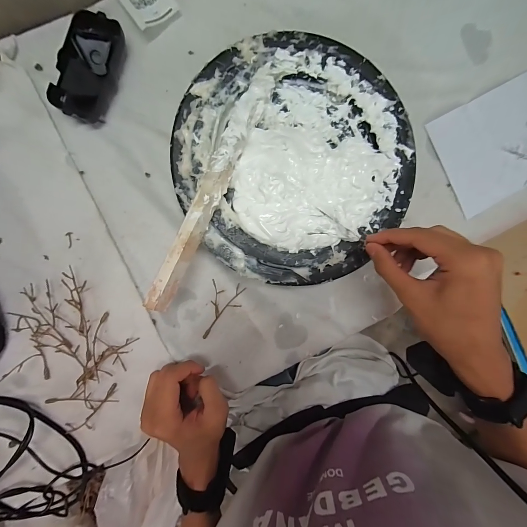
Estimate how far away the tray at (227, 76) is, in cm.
31.2
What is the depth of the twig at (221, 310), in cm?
32.8
